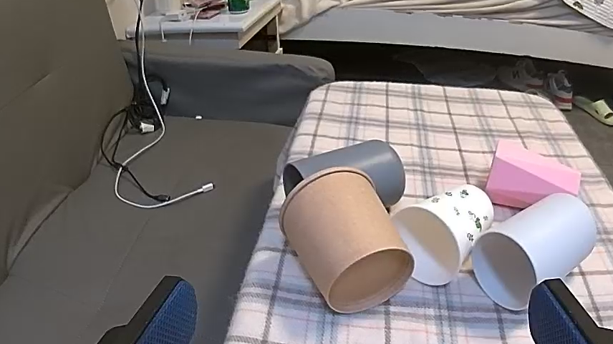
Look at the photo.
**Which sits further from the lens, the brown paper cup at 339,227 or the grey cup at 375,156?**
the grey cup

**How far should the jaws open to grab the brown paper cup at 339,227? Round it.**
8 centimeters

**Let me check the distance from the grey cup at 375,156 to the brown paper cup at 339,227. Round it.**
12 centimeters

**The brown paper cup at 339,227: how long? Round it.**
12 centimeters

